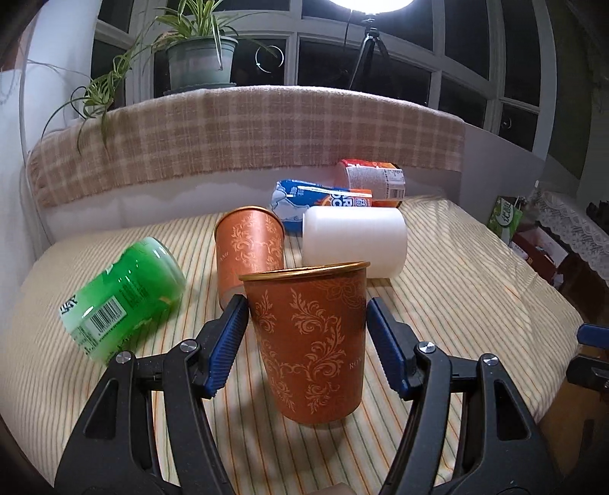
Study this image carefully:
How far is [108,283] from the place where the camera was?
13.2cm

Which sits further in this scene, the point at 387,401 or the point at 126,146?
the point at 126,146

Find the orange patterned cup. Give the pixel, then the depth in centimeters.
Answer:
(310, 343), 9.2 centimeters

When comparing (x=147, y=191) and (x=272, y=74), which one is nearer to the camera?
(x=147, y=191)

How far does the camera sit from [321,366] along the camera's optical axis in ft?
0.306

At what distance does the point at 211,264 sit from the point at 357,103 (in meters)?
0.324

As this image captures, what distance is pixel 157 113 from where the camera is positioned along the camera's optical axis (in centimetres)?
25.4

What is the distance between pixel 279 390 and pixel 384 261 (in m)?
0.145

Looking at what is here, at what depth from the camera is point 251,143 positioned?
12.72 inches

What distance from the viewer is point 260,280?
3.84 inches

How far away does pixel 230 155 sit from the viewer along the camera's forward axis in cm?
32.6

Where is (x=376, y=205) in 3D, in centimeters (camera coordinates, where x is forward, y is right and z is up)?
(33.3, 10.4, 5.3)

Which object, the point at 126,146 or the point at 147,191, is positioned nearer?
the point at 126,146

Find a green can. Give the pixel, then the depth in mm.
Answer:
[126, 297], 137 mm

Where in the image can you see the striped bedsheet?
(457,289)

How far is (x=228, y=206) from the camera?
1.216 ft

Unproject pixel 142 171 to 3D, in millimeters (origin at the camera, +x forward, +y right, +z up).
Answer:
(291, -255, 109)

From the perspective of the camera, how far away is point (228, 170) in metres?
0.339

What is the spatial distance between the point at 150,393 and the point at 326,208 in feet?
0.647

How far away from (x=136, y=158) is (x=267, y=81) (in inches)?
34.36

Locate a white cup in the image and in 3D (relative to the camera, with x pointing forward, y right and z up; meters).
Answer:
(356, 242), at (0.201, 0.044, -0.001)
